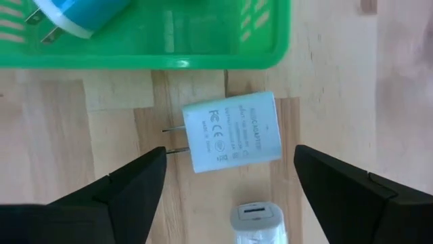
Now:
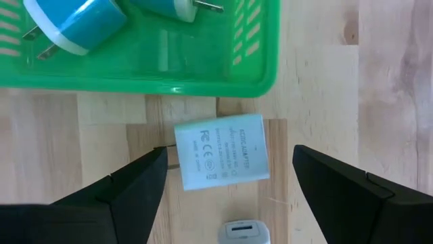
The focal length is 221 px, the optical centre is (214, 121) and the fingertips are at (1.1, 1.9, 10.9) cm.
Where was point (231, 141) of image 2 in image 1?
[242, 120]
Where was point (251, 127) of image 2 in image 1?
[262, 106]
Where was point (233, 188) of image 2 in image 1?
[244, 169]
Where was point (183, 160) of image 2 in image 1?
[193, 142]
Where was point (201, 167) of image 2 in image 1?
[212, 148]
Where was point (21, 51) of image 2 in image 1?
[25, 37]
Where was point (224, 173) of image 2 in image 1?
[235, 154]
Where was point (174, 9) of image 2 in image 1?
out of view
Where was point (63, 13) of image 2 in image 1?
out of view
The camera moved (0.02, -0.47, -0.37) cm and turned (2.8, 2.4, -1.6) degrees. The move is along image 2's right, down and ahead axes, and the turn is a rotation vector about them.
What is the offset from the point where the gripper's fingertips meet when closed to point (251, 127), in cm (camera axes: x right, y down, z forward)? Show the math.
Match in image 1: (262, 106)
Lens distortion: small
Without the rotation = (262, 106) rotated by (-2.8, -2.4, 1.6) degrees = (253, 118)
Disparity in y = 118 - 127 = -9 px, too small to triangulate
Depth by eye ≈ 11.3 cm
Right of the camera = (x - centre x) × depth / focal length = (251 - 214) × 11.3 / 221 = 1.9 cm
Down from the camera = (y - centre y) × depth / focal length = (127 - 121) × 11.3 / 221 = 0.3 cm
From the fingertips = (right, down, depth) - fingertips = (1.9, 0.3, 11.3) - (1.1, 1.9, 10.9) = (0.8, -1.6, 0.4) cm
Between the fingers? maybe
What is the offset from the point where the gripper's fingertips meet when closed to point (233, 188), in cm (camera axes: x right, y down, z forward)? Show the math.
Match in image 1: (244, 169)
Lens distortion: small
Without the rotation = (244, 169) rotated by (-2.8, -2.4, 1.6) degrees = (233, 181)
Disparity in y = 181 - 188 = -7 px, too small to triangulate
Depth by eye ≈ 13.9 cm
Right of the camera = (x - centre x) × depth / focal length = (233 - 214) × 13.9 / 221 = 1.2 cm
Down from the camera = (y - centre y) × depth / focal length = (188 - 121) × 13.9 / 221 = 4.2 cm
From the fingertips = (right, down, depth) - fingertips = (1.2, 4.2, 13.9) - (1.1, 1.9, 10.9) = (0.1, 2.3, 3.0) cm
Between the fingers? no
